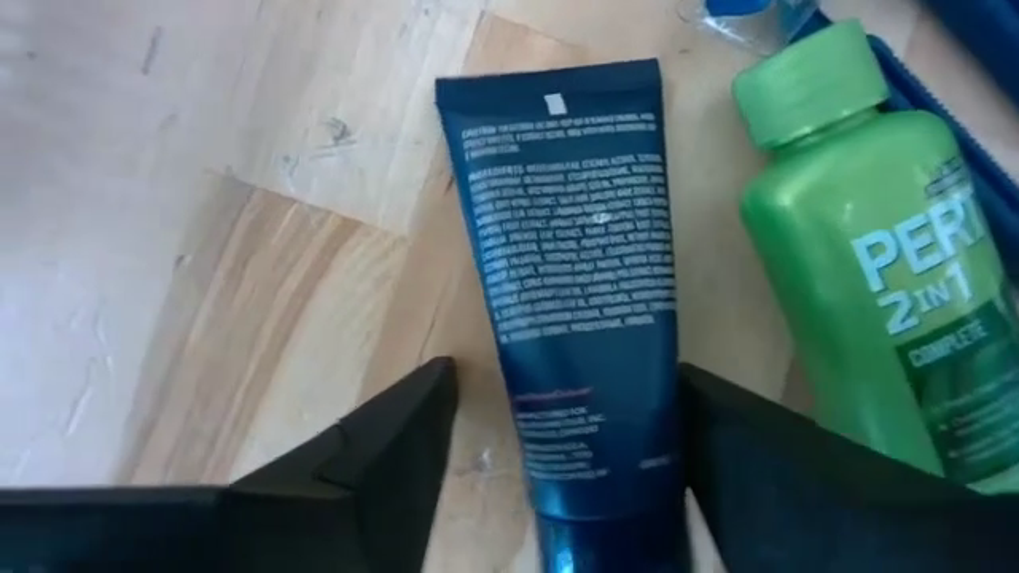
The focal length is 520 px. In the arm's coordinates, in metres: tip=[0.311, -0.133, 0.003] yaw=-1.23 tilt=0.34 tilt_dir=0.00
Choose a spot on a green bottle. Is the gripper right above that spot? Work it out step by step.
Green bottle: at (862, 212)
Spot straight below the gripper: (561, 380)
Gap right in the image ≈ 0.050 m
Gap up in the image ≈ 0.033 m
Image right, in the arm's axes = (cos(yaw), sin(yaw)) = (cos(-1.23), sin(-1.23)) = (0.334, -0.942)
Image up, in the arm's axes = (-sin(yaw), cos(yaw)) = (0.942, 0.334)
Move = gap right · image right + gap up · image up = 0.050 · (0.334, -0.942) + 0.033 · (0.942, 0.334) = (0.048, -0.036) m
Goal = tip + move = (0.311, -0.133) + (0.048, -0.036) = (0.359, -0.169) m
Distance to move = √(0.048² + (-0.036)²) = 0.060 m
Lined up (within 0.02 m)? 0.060 ≥ 0.02, so no
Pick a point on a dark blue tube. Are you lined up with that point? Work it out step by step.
Dark blue tube: at (553, 132)
Spot straight below the gripper: (561, 380)
Gap right in the image ≈ -0.004 m
Gap up in the image ≈ 0.048 m
Image right, in the arm's axes = (cos(yaw), sin(yaw)) = (cos(-1.23), sin(-1.23)) = (0.334, -0.942)
Image up, in the arm's axes = (-sin(yaw), cos(yaw)) = (0.942, 0.334)
Move = gap right · image right + gap up · image up = -0.004 · (0.334, -0.942) + 0.048 · (0.942, 0.334) = (0.044, 0.020) m
Goal = tip + move = (0.311, -0.133) + (0.044, 0.020) = (0.355, -0.113) m
Distance to move = √(0.044² + 0.020²) = 0.048 m
Lined up (within 0.02 m)? 0.048 ≥ 0.02, so no
